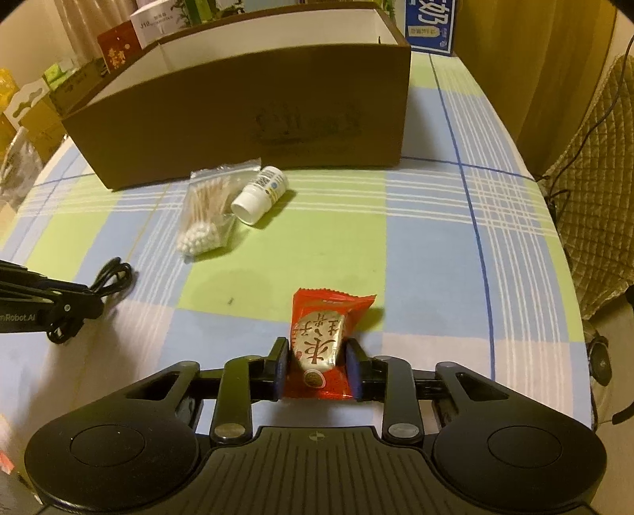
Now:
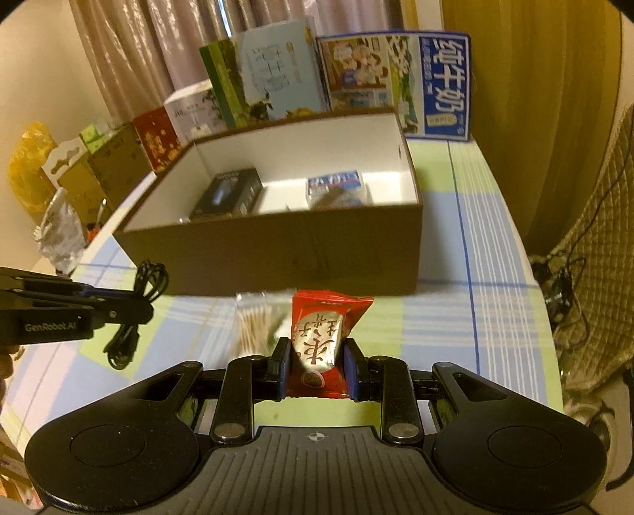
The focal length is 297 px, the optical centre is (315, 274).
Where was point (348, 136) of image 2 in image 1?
[324, 29]
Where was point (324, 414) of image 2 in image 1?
[292, 295]
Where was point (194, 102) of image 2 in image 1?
[162, 11]
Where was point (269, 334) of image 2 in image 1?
[226, 204]
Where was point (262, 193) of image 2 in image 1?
hidden
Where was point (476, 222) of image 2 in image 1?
[462, 115]
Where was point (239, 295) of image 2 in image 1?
[193, 174]
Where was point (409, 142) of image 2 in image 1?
hidden
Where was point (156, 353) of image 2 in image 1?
[99, 250]
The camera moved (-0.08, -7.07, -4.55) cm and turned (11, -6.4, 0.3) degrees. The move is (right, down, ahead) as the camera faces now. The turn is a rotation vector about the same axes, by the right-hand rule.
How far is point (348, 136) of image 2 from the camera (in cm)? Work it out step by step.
Same point in image 1: (324, 29)
Lens distortion: too large to triangulate
Depth ≈ 41.8 cm
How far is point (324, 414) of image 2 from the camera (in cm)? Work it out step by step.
Same point in image 1: (292, 295)
Lens distortion: too large to triangulate
Depth ≈ 24.3 cm
